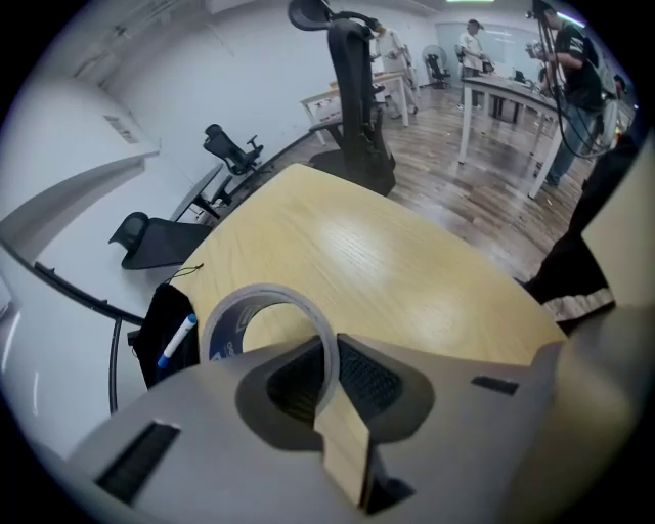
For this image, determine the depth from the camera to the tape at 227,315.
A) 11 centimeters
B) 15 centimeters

A)

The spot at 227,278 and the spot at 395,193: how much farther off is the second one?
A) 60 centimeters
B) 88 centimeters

B)

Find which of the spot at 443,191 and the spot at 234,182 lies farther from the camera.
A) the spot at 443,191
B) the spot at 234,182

B)

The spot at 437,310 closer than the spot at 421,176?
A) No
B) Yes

B)

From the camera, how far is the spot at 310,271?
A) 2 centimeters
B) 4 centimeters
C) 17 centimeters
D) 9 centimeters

C)

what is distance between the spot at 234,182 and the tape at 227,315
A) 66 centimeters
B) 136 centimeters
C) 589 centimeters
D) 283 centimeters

D)

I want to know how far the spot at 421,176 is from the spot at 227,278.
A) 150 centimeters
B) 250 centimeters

A)

